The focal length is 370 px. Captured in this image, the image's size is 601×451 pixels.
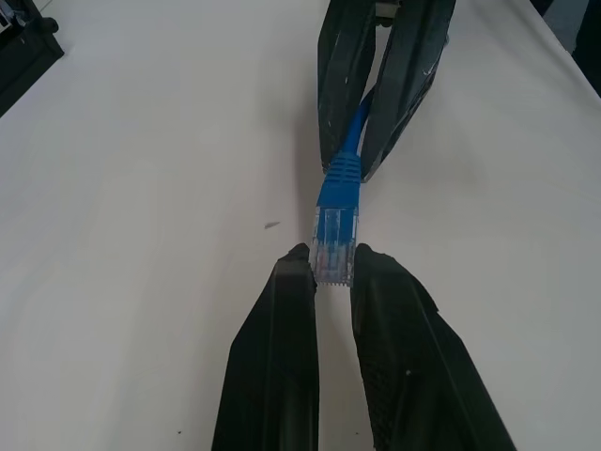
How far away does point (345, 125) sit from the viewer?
0.362 feet

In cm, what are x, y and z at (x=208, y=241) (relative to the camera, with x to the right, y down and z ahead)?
(-3.9, 0.6, 15.6)

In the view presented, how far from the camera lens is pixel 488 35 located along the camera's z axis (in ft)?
0.771

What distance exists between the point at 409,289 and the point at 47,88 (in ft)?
0.870

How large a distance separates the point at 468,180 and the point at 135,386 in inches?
6.13

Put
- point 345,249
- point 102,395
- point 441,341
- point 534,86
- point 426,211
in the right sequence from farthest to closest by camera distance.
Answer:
point 534,86, point 426,211, point 102,395, point 345,249, point 441,341

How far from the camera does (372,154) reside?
4.23 inches

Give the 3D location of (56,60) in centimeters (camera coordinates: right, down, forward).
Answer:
(-17.0, -11.6, 25.3)

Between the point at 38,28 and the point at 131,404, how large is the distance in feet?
0.801

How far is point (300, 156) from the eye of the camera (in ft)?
0.590

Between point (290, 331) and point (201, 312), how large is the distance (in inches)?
3.10

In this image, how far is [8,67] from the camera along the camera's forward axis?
0.718 ft

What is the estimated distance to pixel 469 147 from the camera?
7.00 inches

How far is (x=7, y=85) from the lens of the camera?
22.0 cm

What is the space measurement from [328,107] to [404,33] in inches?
1.23

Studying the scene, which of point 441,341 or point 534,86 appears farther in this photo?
point 534,86

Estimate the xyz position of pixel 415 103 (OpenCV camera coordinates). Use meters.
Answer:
(0.033, -0.036, 0.108)

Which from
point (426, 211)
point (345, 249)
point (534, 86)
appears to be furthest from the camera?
point (534, 86)

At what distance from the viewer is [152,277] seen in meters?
0.146

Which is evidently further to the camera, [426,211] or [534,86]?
[534,86]

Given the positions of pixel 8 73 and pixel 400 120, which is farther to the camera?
pixel 8 73

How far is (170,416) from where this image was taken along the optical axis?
0.381 feet

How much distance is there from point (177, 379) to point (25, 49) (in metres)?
0.232
